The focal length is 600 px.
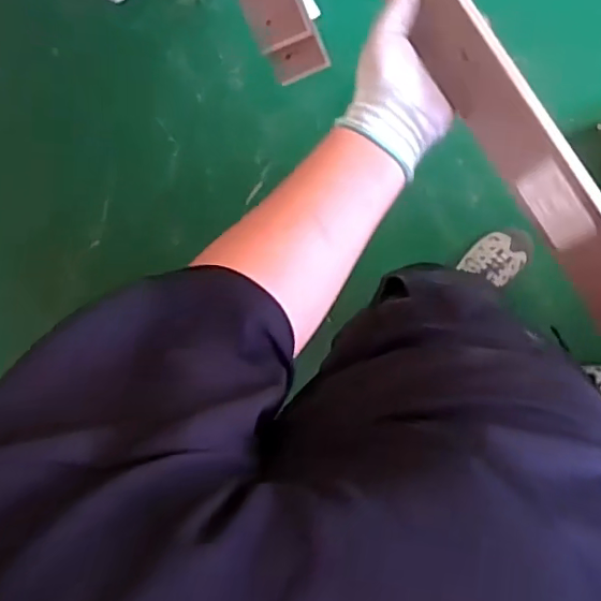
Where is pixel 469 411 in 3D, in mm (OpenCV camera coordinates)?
(99, 63, 350)

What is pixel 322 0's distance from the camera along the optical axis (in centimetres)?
130.7

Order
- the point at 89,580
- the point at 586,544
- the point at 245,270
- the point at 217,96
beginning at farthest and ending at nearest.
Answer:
the point at 217,96, the point at 245,270, the point at 586,544, the point at 89,580

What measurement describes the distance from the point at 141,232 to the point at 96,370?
4.356 feet

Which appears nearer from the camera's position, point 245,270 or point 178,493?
point 178,493

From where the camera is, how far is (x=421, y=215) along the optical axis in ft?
4.76

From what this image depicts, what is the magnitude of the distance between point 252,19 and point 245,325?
0.39 m

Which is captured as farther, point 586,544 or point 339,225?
point 339,225

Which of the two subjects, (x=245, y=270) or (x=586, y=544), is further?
(x=245, y=270)

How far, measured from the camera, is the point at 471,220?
55.26 inches

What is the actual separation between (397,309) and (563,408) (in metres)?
0.20

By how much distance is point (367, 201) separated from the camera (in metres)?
0.43

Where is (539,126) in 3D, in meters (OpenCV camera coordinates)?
(0.183, -0.134, 0.429)

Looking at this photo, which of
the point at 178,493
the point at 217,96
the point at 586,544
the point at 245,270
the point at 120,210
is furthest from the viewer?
the point at 120,210

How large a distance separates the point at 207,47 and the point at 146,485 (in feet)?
4.41

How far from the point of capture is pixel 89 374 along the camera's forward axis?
327 millimetres

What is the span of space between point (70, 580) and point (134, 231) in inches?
59.10

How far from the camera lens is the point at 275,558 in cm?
19.9

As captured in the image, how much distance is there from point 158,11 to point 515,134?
1303 millimetres

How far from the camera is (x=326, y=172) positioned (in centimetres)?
43.5

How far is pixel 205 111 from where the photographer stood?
1.46m

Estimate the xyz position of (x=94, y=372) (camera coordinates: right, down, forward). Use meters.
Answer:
(-0.098, 0.033, 0.330)

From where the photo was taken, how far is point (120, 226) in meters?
1.63
